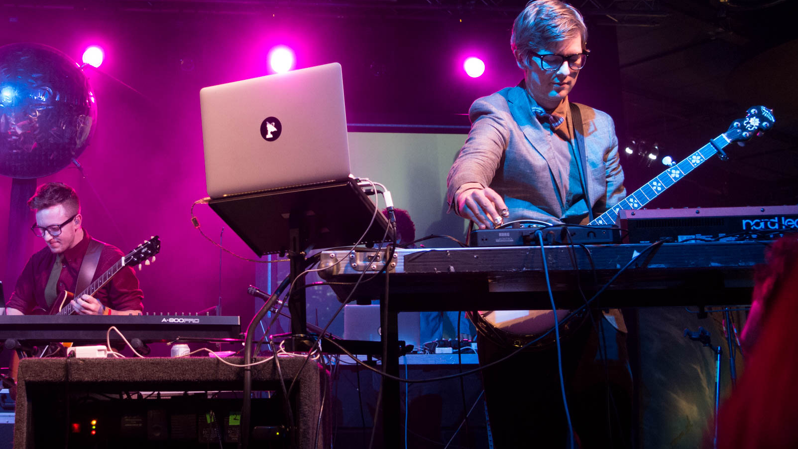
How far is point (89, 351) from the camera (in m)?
2.100
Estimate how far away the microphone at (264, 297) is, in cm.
272.3
